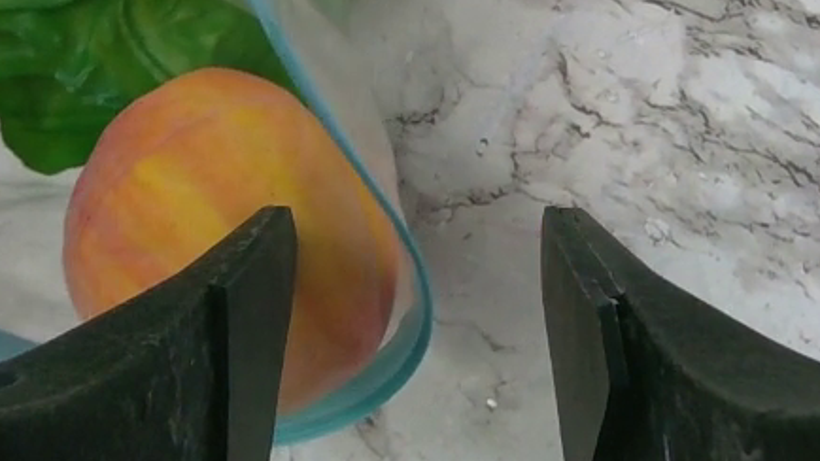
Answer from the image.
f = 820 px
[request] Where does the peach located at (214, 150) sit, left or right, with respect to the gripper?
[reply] Left.
